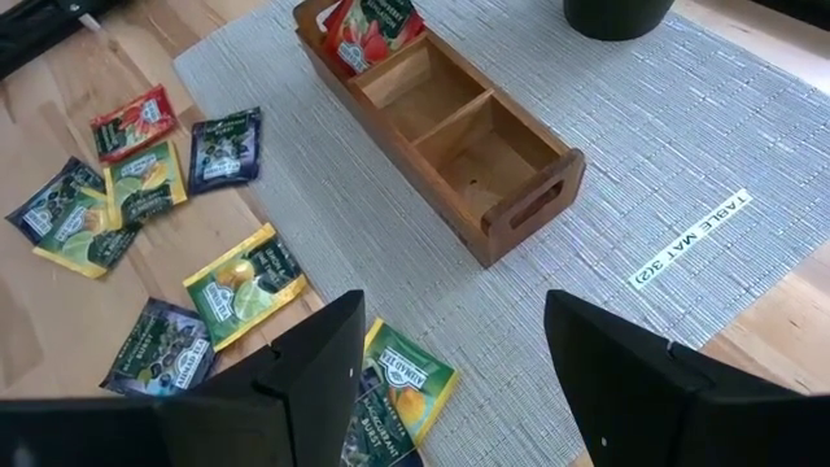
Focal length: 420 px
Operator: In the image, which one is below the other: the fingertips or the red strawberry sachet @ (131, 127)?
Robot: the fingertips
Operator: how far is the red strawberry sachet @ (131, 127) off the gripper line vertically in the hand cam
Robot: up by 13 mm
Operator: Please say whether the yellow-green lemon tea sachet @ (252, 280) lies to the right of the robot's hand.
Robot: nope
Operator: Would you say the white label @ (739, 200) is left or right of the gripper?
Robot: right
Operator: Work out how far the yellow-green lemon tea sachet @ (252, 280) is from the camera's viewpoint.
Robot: about 299 mm
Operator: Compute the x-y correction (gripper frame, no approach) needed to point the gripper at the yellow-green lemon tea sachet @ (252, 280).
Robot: left by 134 mm, down by 81 mm
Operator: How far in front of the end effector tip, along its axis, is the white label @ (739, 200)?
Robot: about 162 mm
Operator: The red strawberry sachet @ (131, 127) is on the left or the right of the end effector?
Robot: left
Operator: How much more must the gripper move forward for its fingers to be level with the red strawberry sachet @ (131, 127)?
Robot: about 300 mm
